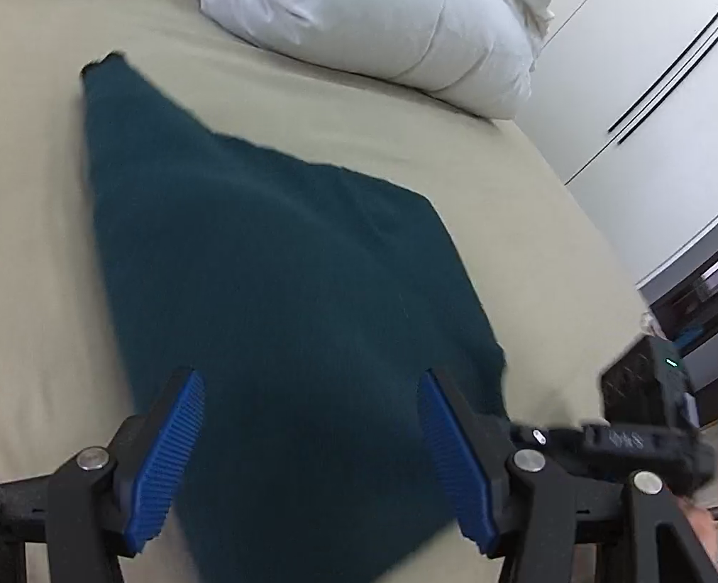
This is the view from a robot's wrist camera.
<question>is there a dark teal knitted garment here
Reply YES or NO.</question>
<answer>YES</answer>
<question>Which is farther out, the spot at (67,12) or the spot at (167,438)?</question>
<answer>In this photo, of the spot at (67,12) and the spot at (167,438), the more distant one is the spot at (67,12).</answer>
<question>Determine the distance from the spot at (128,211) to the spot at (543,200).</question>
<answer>A straight line from the spot at (128,211) to the spot at (543,200) would be 76.0 cm long.</answer>
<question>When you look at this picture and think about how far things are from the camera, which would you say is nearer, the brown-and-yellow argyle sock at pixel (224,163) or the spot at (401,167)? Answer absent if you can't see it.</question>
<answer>absent</answer>
